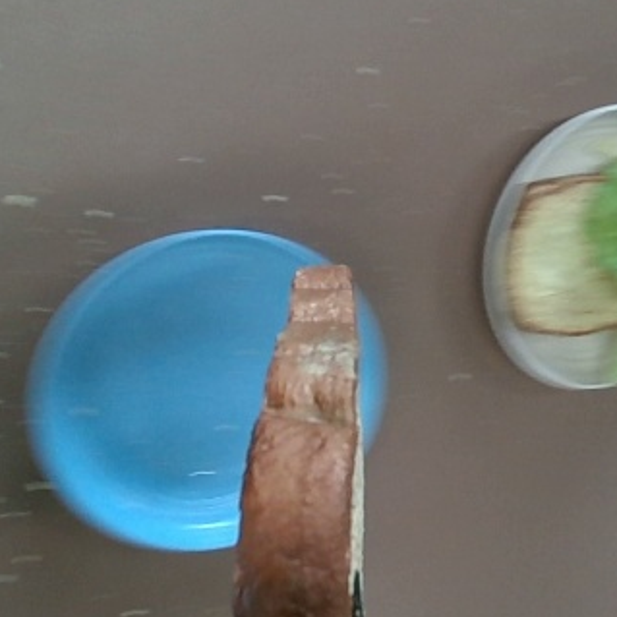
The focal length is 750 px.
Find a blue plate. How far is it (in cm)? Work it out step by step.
Location: (151, 358)
Edge pixels: (107, 533), (205, 231)
Size in pixels = √((205 - 107)² + (533 - 231)²) = 318 px
Actual size ≈ 18.4 cm
Distance = focal length · actual size / size in pixels = 750 · 18.4 / 318 = 43.4 cm
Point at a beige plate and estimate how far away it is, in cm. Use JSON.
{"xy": [577, 362], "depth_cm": 54.6}
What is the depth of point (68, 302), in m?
0.411
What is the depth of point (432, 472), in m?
0.539
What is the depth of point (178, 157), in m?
0.413
